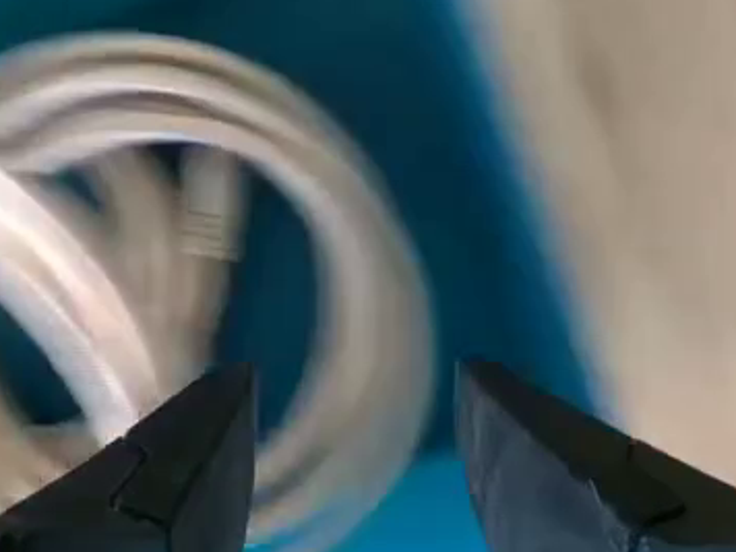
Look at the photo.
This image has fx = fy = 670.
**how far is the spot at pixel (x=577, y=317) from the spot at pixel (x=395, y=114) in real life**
approximately 76 millimeters

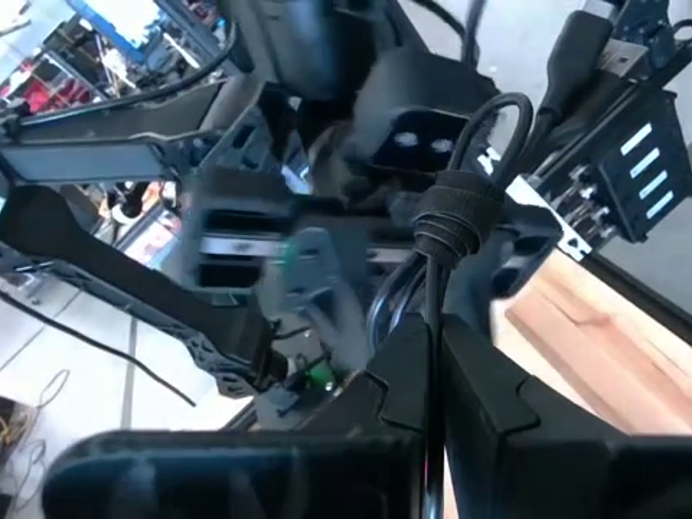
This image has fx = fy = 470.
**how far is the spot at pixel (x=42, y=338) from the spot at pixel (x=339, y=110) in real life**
approximately 5267 millimeters

